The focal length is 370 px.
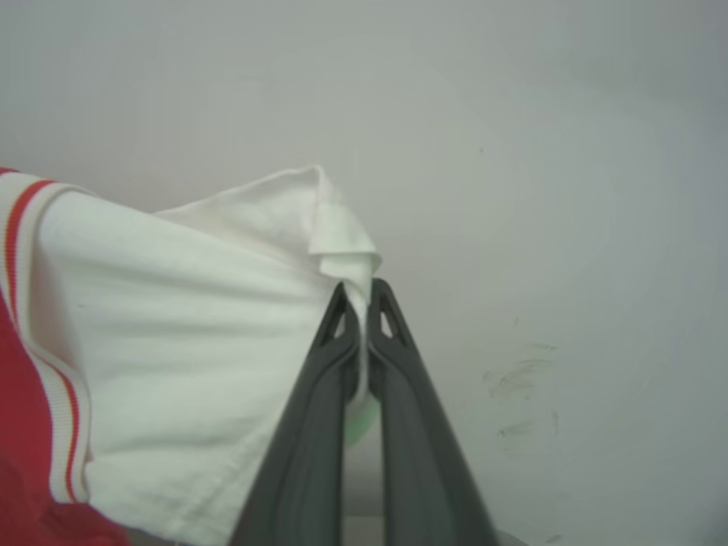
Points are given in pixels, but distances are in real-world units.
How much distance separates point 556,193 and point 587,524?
39.8 centimetres

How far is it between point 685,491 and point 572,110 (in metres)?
0.459

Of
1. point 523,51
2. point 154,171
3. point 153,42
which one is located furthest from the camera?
point 154,171

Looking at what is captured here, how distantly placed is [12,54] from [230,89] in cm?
19.3

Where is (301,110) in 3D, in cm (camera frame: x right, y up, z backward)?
(-5.8, 15.2, -34.2)

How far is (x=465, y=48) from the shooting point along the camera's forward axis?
10.69 inches

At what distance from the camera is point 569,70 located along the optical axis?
27.1 cm

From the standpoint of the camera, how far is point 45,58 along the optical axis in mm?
307

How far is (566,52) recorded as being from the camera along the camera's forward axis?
26.6 cm

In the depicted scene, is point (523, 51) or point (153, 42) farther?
point (153, 42)

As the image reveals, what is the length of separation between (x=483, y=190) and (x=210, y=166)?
0.849 feet

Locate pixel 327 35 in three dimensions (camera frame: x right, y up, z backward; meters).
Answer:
(-0.031, 0.207, -0.316)

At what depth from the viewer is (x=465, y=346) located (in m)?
0.354

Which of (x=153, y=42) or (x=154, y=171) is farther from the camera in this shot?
(x=154, y=171)

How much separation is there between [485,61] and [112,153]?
345 millimetres

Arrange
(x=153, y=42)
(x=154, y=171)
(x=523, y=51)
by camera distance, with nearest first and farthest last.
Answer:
(x=523, y=51) → (x=153, y=42) → (x=154, y=171)

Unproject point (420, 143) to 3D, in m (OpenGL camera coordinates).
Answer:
(0.047, 0.108, -0.305)

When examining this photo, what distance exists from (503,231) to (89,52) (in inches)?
15.54

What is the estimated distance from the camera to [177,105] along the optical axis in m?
0.334

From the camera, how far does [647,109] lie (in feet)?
0.909

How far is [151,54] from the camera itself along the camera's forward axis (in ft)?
1.033

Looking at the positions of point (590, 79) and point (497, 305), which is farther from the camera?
point (497, 305)

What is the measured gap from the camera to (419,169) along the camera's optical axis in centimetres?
31.2
